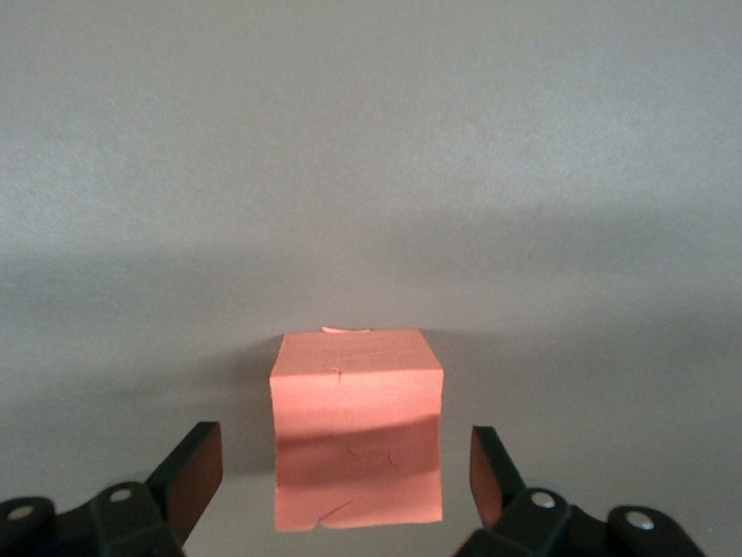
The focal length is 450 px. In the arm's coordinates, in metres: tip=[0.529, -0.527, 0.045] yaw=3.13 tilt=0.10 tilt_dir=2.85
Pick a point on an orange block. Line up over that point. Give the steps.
Orange block: pixel (357, 427)
Going straight down, the gripper lands at: (346, 453)
Error right in the picture ≈ 0.004 m
Error up in the picture ≈ 0.013 m
Picture right, in the arm's axes = (cos(yaw), sin(yaw)) = (cos(3.13), sin(3.13)) = (-1.000, 0.012)
Picture up, in the arm's axes = (-sin(yaw), cos(yaw)) = (-0.012, -1.000)
Move = error right × picture right + error up × picture up = 0.004 × (-1.000, 0.012) + 0.013 × (-0.012, -1.000) = (-0.004, -0.013) m
New position = tip + move = (0.529, -0.527) + (-0.004, -0.013) = (0.525, -0.540) m
Length of the move = √((-0.004)² + (-0.013)²) = 0.014 m
Lined up before moving (within 0.02 m)? 0.014 < 0.02, so yes
